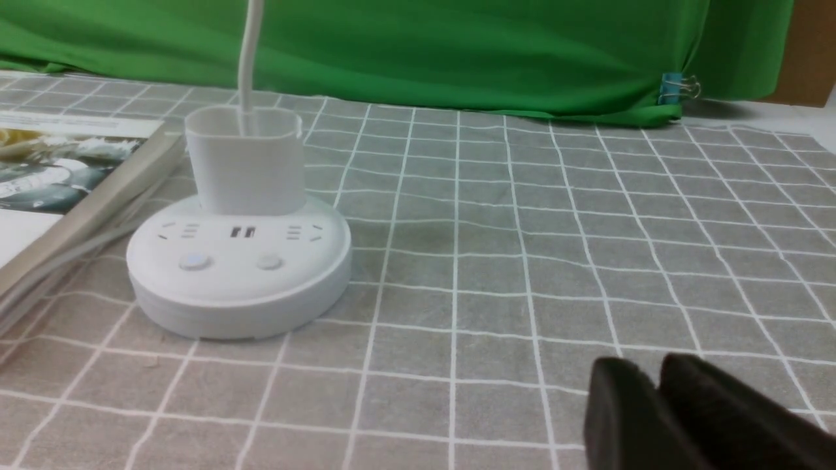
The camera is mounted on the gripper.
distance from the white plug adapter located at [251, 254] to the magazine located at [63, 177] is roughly 15.6 centimetres
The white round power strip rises 3.3 centimetres from the tabletop.
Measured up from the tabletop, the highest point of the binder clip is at 5.6 centimetres.
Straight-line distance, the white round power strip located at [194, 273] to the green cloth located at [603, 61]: 46.4 centimetres.
